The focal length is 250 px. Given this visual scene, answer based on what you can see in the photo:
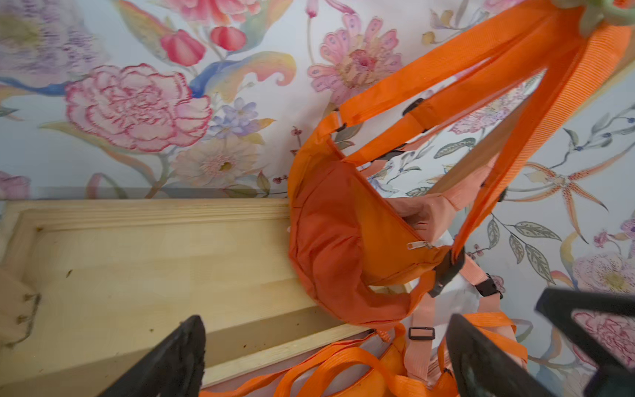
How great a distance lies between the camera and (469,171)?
308mm

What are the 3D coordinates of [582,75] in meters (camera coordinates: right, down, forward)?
(0.199, -0.087, 0.174)

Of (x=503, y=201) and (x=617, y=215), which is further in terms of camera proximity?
(x=503, y=201)

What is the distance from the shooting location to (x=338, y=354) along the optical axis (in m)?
0.394

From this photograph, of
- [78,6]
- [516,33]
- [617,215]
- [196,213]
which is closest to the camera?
[516,33]

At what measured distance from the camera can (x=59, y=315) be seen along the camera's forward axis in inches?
12.09

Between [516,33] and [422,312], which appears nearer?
[516,33]

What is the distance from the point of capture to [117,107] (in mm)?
318

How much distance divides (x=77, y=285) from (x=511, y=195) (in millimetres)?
856

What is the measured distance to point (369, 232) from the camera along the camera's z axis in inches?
16.37

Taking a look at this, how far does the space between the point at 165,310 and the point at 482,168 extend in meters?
0.445

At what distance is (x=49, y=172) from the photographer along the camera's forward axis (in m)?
0.358

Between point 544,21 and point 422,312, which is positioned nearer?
point 544,21

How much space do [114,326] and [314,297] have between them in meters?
0.258

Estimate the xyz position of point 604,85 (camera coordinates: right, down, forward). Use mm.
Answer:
(281, -103, 226)

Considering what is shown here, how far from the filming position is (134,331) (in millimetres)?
324

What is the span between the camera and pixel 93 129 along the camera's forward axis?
330 millimetres

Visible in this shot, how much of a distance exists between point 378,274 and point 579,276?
467mm

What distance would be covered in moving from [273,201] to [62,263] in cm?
28.6

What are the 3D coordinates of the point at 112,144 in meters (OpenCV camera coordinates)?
(-0.284, -0.071, 0.355)

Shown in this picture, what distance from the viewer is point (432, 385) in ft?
1.184

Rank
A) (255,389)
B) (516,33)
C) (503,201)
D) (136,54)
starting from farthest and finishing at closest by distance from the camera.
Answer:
(503,201), (255,389), (136,54), (516,33)

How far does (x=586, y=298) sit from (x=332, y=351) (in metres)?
0.337
